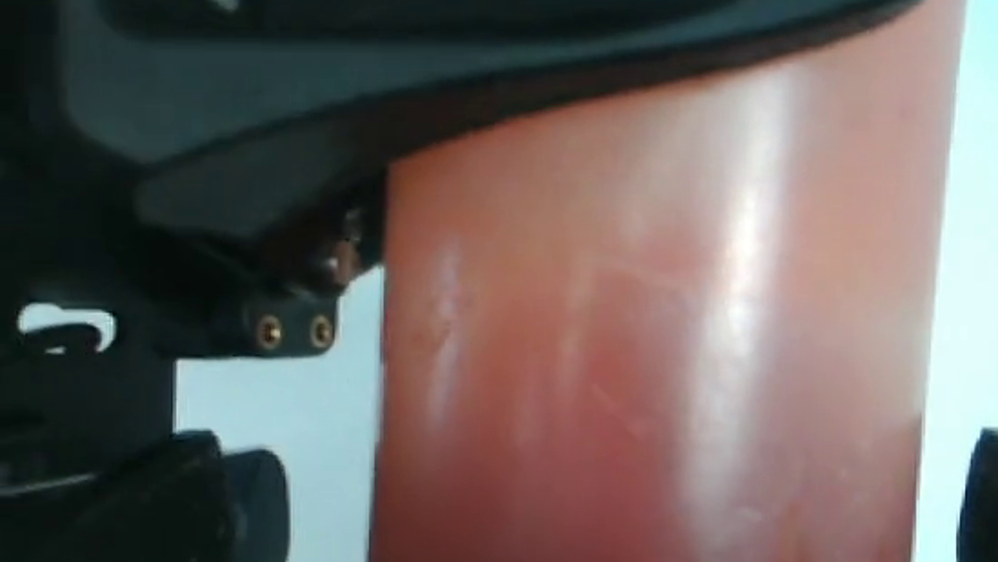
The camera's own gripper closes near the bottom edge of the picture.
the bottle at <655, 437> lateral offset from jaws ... 0.2 inches right
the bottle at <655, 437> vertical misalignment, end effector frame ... 1.1 inches up
